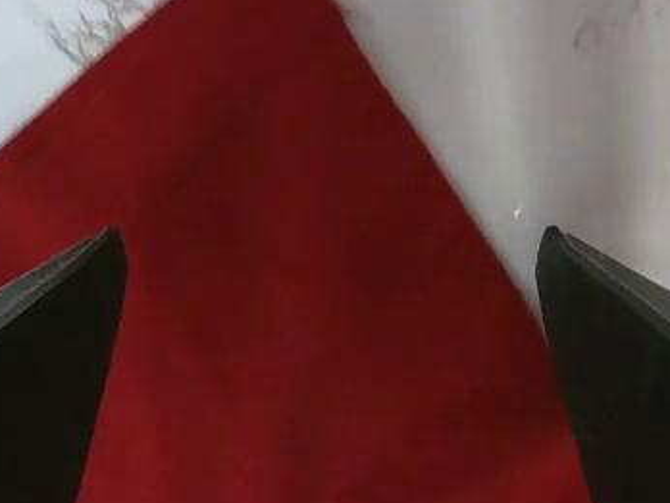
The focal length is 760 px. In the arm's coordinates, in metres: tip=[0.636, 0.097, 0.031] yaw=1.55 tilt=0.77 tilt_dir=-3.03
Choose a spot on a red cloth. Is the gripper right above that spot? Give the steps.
Red cloth: at (334, 426)
Where the gripper would land: (332, 244)
Error right in the image ≈ 0.000 m
Error up in the image ≈ -0.041 m
Image right, in the arm's axes = (cos(yaw), sin(yaw)) = (cos(1.55), sin(1.55)) = (0.021, 1.000)
Image up, in the arm's axes = (-sin(yaw), cos(yaw)) = (-1.000, 0.021)
Move = error right × image right + error up × image up = 0.000 × (0.021, 1.000) + (-0.041) × (-1.000, 0.021) = (0.041, -0.001) m
New position = tip + move = (0.636, 0.097) + (0.041, -0.001) = (0.677, 0.096) m
Distance to move = √(0.041² + (-0.001)²) = 0.041 m
Lined up (within 0.02 m)? 0.041 ≥ 0.02, so no
